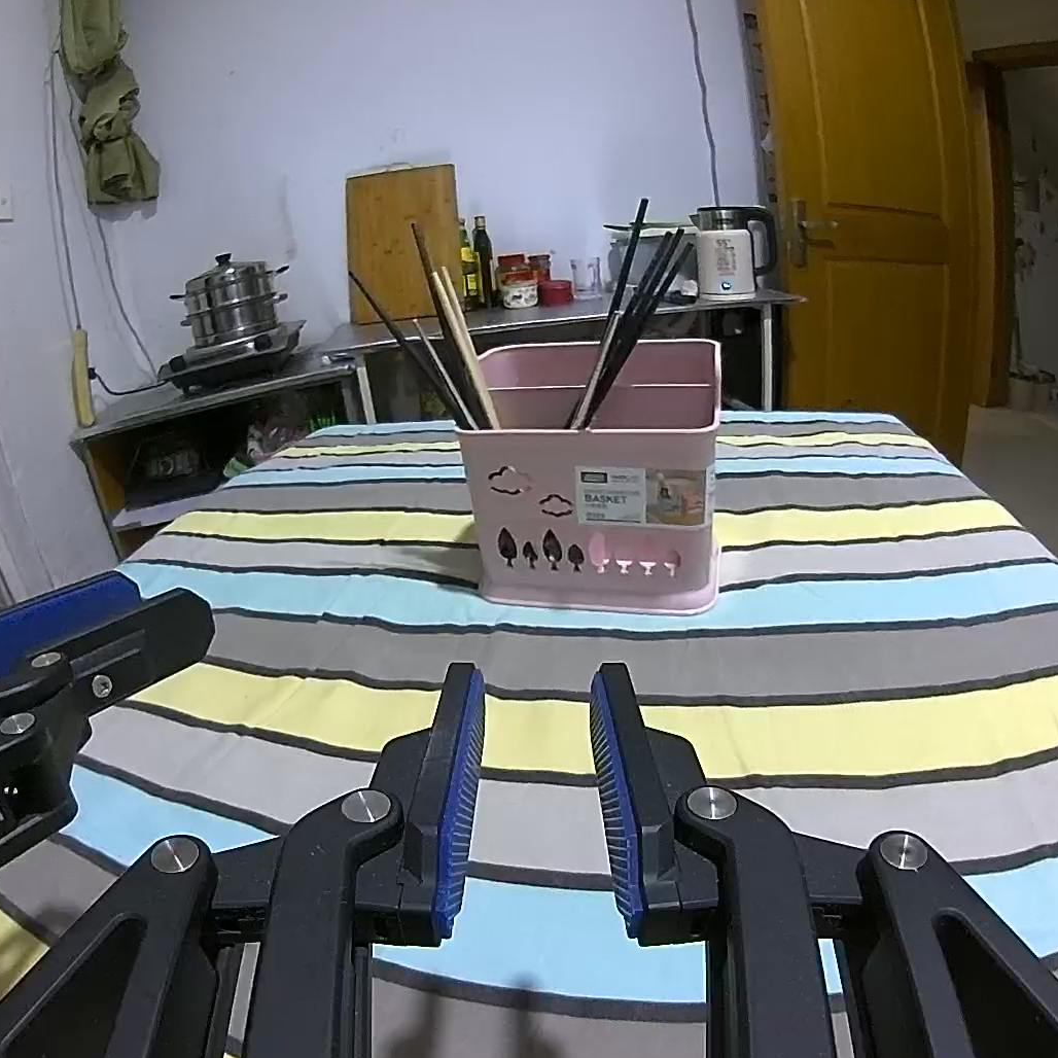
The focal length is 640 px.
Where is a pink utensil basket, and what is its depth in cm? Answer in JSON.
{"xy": [585, 519], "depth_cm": 35.1}
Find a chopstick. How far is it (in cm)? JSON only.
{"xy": [447, 389], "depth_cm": 35.8}
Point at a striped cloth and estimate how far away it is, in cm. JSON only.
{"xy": [893, 659], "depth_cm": 28.4}
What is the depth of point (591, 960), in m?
0.178
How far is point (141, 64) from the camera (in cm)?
123.6
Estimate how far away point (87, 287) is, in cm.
130.8
